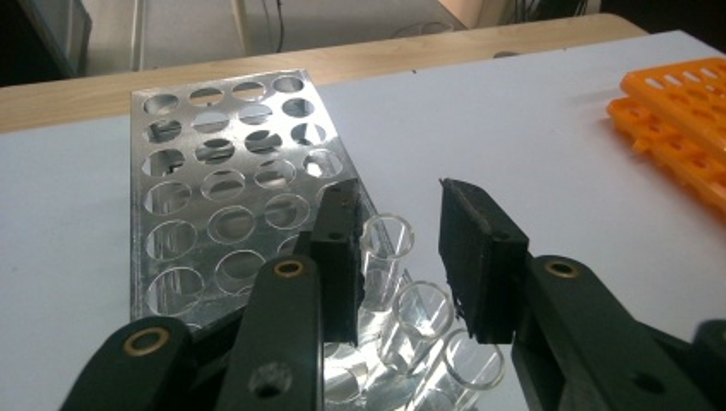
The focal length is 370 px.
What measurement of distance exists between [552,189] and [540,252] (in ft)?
0.21

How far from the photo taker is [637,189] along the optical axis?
0.29 m

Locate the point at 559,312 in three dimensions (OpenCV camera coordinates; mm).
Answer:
(33, 18, 62)

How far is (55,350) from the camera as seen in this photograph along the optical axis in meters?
0.19

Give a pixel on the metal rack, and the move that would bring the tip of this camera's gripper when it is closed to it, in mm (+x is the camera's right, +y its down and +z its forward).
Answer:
[223,196], offset (-72, -6, 54)

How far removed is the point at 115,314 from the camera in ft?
0.66

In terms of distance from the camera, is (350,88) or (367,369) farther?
(350,88)

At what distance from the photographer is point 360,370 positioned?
103mm

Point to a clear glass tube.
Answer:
(386, 244)

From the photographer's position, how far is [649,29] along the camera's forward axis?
1.07 m

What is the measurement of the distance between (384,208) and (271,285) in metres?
0.20

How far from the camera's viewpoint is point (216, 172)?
17.4 cm

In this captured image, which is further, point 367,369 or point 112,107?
point 112,107

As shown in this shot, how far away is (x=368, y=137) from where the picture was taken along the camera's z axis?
1.011 ft

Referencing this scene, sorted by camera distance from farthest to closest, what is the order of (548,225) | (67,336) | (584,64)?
(584,64) > (548,225) > (67,336)

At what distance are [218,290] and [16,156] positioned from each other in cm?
24.8

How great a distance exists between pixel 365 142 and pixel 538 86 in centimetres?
20.3

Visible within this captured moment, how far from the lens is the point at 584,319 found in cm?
6.0

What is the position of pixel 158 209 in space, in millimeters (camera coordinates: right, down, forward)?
(-88, 2, 159)
